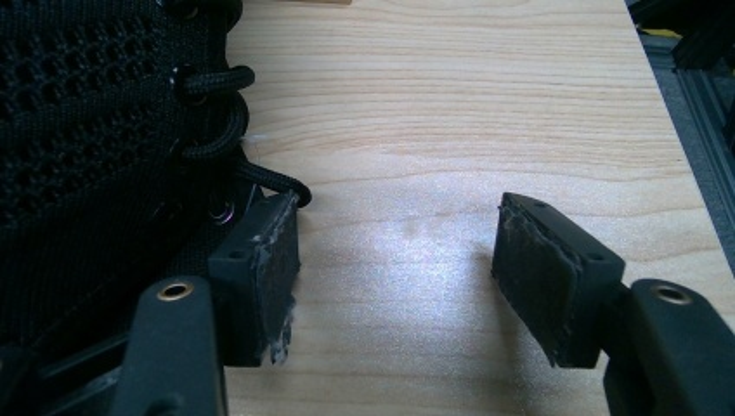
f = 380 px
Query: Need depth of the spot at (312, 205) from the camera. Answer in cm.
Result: Maybe 11.9 cm.
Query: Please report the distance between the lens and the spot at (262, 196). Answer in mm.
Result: I'd estimate 112 mm.
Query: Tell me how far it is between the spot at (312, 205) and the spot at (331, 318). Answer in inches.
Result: I'd say 1.4 in.
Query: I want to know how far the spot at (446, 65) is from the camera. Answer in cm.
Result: It's 14.8 cm away.
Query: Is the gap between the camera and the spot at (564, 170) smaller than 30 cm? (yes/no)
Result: Yes.
